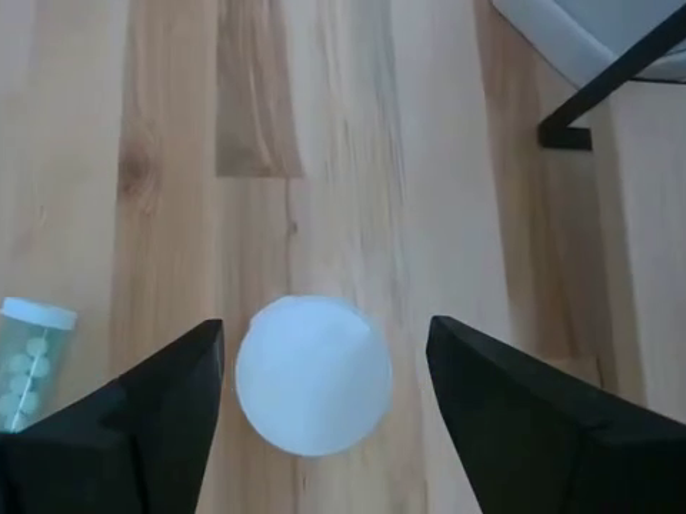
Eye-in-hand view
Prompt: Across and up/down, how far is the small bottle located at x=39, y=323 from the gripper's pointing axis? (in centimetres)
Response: The alignment correction needed for the small bottle located at x=39, y=323 in the gripper's own frame is 10.2 cm left and 2.7 cm down.

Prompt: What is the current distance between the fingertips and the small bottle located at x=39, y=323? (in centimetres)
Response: The distance from the fingertips to the small bottle located at x=39, y=323 is 12.0 cm.

